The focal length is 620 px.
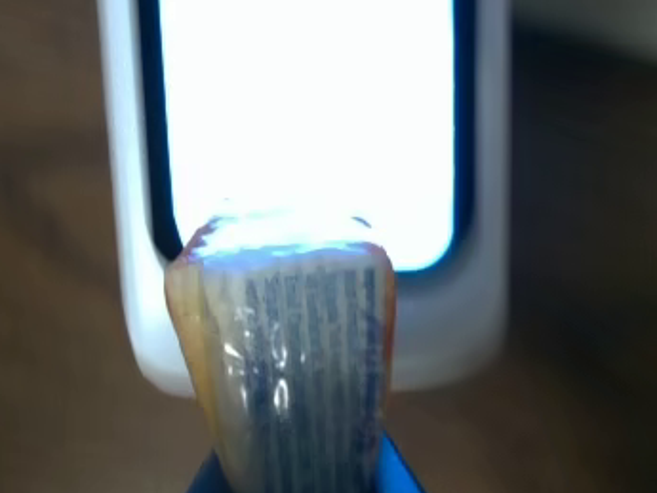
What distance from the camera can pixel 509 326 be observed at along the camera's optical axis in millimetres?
206

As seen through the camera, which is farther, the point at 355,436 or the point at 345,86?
the point at 345,86

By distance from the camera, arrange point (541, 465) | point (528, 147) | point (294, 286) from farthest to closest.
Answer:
point (528, 147), point (541, 465), point (294, 286)

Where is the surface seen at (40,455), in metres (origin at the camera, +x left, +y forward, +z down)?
(0.089, 0.185, 0.065)

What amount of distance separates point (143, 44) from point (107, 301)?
3.87 inches

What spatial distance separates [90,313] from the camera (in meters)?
0.195

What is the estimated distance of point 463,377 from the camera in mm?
201

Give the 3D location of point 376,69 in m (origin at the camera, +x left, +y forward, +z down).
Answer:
(-0.010, 0.134, -0.038)

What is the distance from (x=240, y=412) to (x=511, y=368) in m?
0.152

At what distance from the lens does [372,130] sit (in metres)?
0.135

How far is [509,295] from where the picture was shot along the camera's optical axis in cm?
20.8

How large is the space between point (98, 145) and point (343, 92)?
10.9 cm

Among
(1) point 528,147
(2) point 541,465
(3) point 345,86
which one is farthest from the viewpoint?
(1) point 528,147

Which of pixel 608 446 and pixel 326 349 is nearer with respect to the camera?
pixel 326 349

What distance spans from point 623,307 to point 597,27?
10.0 centimetres

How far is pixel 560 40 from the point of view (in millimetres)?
229

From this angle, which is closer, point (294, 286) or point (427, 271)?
point (294, 286)

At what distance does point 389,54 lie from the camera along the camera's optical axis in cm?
13.4

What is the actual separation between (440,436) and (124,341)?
0.105m

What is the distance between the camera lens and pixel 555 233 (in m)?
0.214

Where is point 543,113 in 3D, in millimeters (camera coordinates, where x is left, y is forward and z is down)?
(-75, 222, -47)

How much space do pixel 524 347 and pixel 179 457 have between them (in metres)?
0.116

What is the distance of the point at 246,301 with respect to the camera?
0.067m
